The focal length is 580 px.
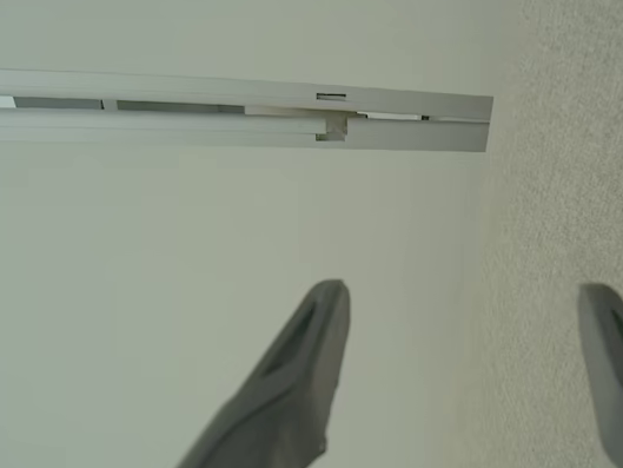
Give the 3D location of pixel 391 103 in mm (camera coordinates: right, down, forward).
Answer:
(101, -163, 728)

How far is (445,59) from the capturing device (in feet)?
2.276

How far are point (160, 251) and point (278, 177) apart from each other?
0.654 ft

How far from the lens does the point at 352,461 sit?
1063 mm

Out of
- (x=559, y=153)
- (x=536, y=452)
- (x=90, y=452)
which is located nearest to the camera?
(x=559, y=153)

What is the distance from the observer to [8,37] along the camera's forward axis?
728 millimetres

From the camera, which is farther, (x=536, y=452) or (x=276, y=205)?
(x=276, y=205)

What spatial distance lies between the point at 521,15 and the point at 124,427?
93.5 centimetres

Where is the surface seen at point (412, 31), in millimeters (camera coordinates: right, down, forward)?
(119, -239, 681)

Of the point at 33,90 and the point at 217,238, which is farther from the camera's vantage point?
the point at 217,238

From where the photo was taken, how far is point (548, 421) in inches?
10.29

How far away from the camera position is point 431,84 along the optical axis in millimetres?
711

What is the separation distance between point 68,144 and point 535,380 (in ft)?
2.199

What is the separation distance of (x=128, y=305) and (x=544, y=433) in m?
0.735

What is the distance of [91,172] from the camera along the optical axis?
2.636 feet

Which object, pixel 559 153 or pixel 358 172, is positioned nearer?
pixel 559 153

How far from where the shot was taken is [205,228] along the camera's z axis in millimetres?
831

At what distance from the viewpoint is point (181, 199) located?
0.813 m

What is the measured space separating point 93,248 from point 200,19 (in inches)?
13.66

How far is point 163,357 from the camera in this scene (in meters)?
0.951

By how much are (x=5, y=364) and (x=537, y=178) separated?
3.003 ft

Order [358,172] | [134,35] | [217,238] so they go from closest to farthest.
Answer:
[134,35]
[358,172]
[217,238]

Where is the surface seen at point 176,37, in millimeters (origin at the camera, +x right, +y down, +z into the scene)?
(-148, -222, 710)
